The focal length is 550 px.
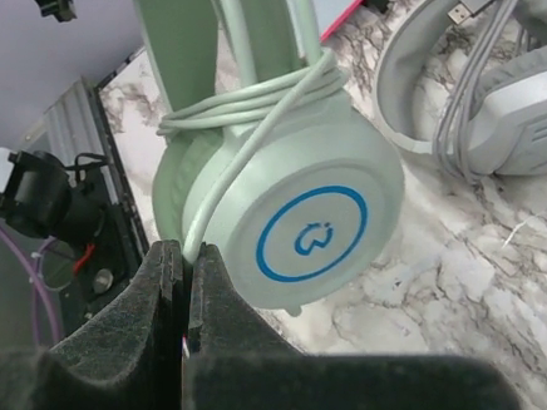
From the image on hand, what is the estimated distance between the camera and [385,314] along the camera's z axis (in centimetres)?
45.4

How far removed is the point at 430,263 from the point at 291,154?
0.927ft

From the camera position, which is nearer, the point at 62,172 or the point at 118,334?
the point at 118,334

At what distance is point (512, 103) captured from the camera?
0.36m

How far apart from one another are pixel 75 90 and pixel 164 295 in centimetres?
82.4

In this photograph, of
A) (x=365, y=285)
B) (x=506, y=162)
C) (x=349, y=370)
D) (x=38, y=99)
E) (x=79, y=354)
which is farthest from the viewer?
(x=38, y=99)

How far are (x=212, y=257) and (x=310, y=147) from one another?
0.09m

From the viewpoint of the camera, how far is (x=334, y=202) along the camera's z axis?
0.735ft

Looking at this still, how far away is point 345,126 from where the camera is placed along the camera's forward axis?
21.3 centimetres

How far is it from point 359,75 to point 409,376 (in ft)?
1.81

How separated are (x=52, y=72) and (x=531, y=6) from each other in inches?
26.93

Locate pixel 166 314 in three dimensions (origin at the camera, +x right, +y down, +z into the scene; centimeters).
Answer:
(-1.9, 1.9, 9.5)

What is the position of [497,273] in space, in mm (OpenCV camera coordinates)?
(164, 51, 424)

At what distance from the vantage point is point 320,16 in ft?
1.87

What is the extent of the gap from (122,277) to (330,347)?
0.27 metres

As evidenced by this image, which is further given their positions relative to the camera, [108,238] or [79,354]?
[108,238]

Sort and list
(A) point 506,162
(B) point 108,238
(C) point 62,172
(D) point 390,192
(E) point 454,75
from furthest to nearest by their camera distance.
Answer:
1. (B) point 108,238
2. (C) point 62,172
3. (E) point 454,75
4. (A) point 506,162
5. (D) point 390,192

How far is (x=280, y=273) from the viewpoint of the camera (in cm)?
23.7

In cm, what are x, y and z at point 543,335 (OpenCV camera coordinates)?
(18.2, 8.8, 39.4)

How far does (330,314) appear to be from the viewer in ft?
1.57

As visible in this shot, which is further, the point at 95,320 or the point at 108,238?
the point at 108,238

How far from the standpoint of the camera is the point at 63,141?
0.81 metres

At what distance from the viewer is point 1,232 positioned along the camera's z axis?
29.45 inches
